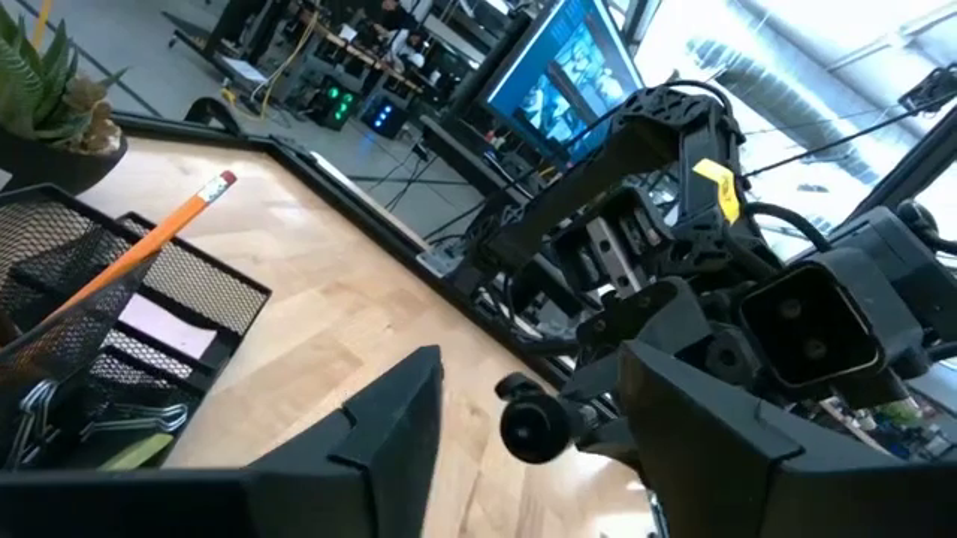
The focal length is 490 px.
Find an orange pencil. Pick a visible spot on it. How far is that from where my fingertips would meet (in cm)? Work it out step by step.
Where the fingertips would meet: pixel (527, 358), depth ≈ 11.0 cm
Orange pencil: pixel (174, 223), depth ≈ 22.6 cm
Forward = object depth - fingertip depth = 22.6 - 11.0 = 11.6 cm
Right of the fingertips ≈ -15.5 cm
Down from the fingertips ≈ -4.3 cm
Straight-line distance = √(forward² + right² + down²) = √(11.6² + (-15.5)² + (-4.3)²) = 19.8 cm
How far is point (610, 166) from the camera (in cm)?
56.6
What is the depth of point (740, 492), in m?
0.064
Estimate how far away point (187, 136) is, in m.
0.582
